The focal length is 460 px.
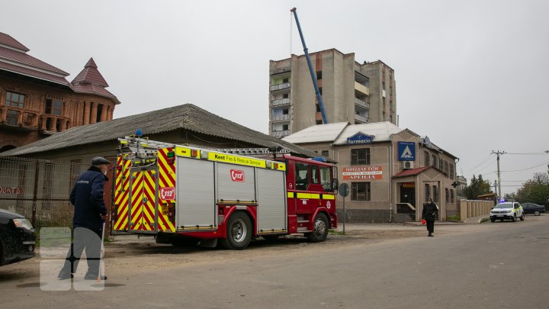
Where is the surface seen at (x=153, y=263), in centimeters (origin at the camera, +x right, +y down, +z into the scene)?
(-248, 223, 940)

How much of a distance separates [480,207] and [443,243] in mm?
39002

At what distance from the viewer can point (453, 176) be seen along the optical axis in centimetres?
5422

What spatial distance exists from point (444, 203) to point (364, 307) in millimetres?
36535

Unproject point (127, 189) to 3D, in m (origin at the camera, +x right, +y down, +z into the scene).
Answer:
(-3.65, 0.87, 11.39)

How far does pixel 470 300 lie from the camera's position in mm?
5973

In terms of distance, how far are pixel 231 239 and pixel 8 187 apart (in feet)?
22.9

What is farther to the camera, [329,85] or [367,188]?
[329,85]

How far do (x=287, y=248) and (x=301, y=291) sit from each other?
7068mm

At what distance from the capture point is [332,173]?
16266 millimetres

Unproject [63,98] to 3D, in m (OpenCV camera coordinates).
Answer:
(-19.64, -5.26, 42.72)

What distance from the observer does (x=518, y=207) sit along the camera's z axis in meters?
37.3

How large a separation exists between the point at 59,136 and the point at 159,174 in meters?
23.5

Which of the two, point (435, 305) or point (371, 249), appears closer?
point (435, 305)

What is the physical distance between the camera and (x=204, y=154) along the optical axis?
11.6 m

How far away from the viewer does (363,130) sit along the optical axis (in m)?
41.6

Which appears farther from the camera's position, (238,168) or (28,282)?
(238,168)

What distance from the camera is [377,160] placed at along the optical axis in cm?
3872

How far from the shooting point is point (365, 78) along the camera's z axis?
74.9m

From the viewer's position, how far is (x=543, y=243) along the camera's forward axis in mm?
15125

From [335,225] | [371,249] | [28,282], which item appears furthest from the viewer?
[335,225]

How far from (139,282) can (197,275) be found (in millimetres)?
1089

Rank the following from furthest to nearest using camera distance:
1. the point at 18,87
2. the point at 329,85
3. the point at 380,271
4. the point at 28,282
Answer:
the point at 329,85, the point at 18,87, the point at 380,271, the point at 28,282
